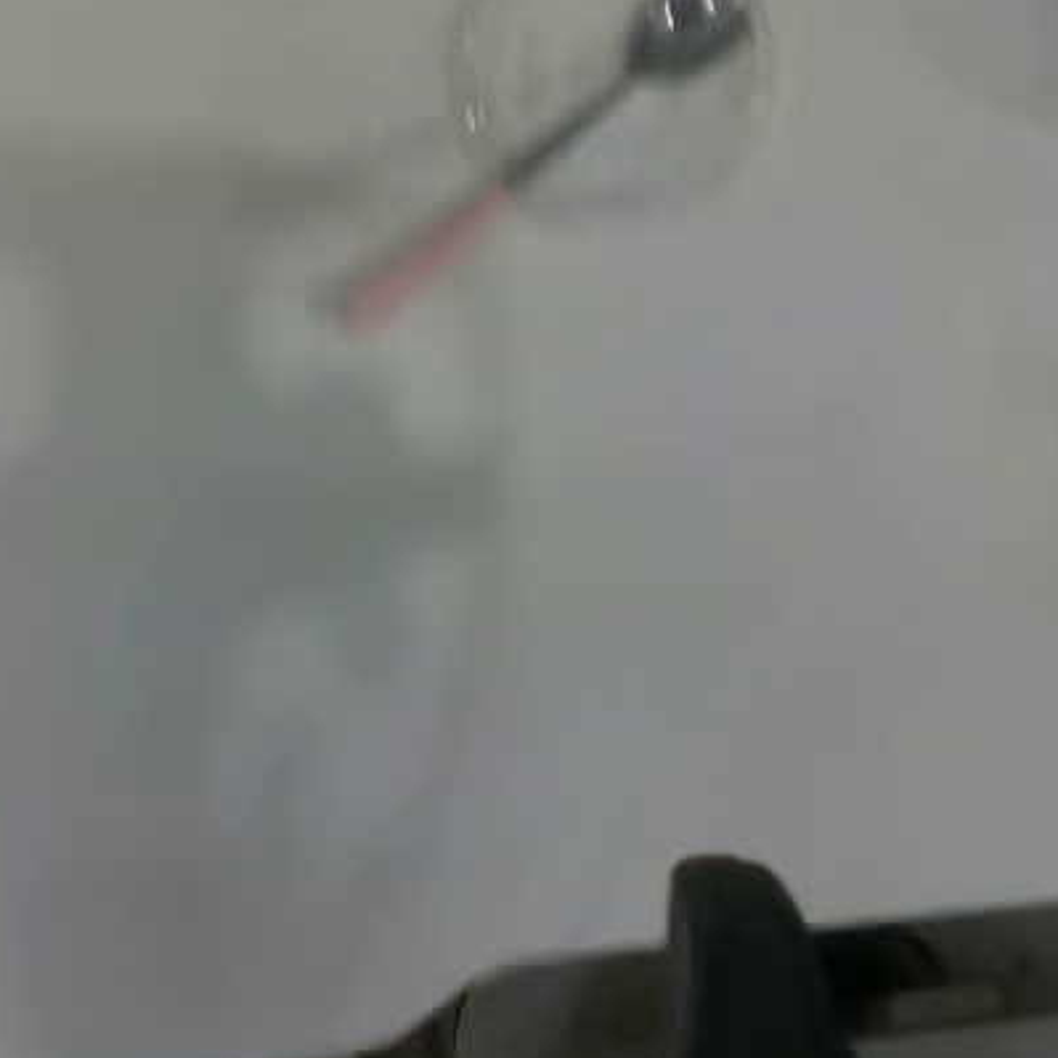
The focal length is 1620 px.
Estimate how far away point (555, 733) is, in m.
0.494
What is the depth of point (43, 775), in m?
0.480
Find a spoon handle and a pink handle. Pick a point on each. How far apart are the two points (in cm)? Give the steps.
Spoon handle: pixel (375, 293), depth ~ 46.1 cm
Pink handle: pixel (417, 263), depth ~ 46.1 cm
Gap across the image ~ 1.5 cm
Depth gap = 46.1 - 46.1 = 0.0 cm
Total distance = sqrt(gap across the image**2 + depth gap**2) = sqrt(1.5**2 + 0.0**2) = 1.5 cm
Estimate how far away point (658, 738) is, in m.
0.498
